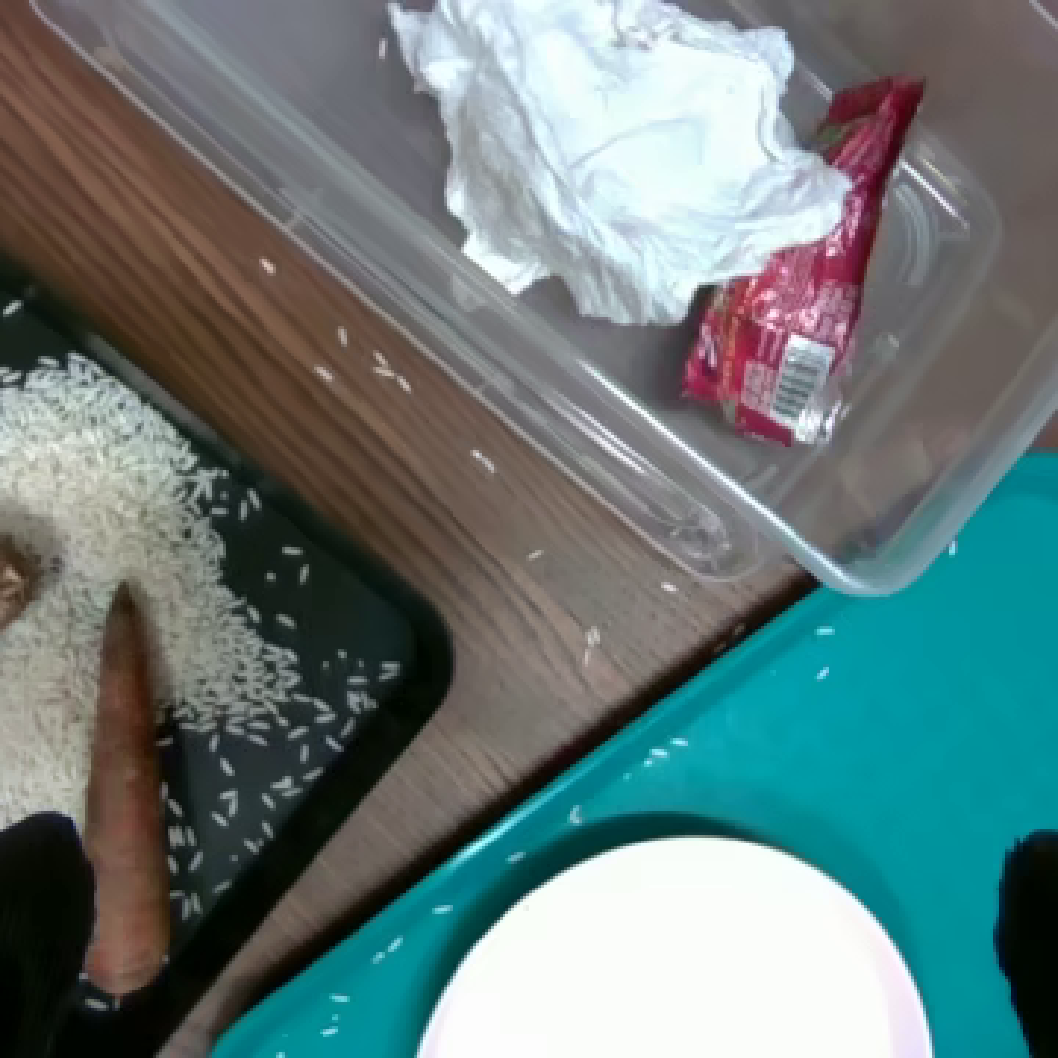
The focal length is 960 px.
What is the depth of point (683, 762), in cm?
34.7
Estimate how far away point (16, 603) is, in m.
0.29
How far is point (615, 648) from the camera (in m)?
0.34
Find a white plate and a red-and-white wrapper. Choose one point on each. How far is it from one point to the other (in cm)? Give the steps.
White plate: at (695, 950), depth: about 34.0 cm
Red-and-white wrapper: at (771, 342), depth: about 33.4 cm
Gap across the image: about 21.7 cm
Depth gap = 34.0 - 33.4 = 0.6 cm
Distance = sqrt(gap across the image^2 + depth gap^2) = sqrt(21.7^2 + 0.6^2) = 21.7 cm
